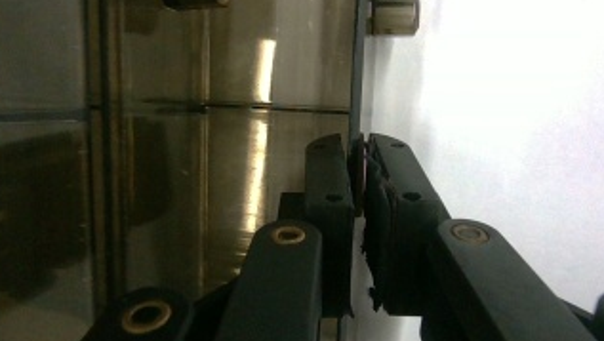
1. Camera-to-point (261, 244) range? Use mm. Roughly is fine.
67
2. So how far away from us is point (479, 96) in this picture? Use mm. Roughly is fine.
107
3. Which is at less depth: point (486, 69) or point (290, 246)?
point (290, 246)
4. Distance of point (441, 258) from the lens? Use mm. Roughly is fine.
65
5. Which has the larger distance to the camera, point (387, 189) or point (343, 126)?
point (343, 126)
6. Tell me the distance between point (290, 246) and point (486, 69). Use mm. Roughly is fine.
74
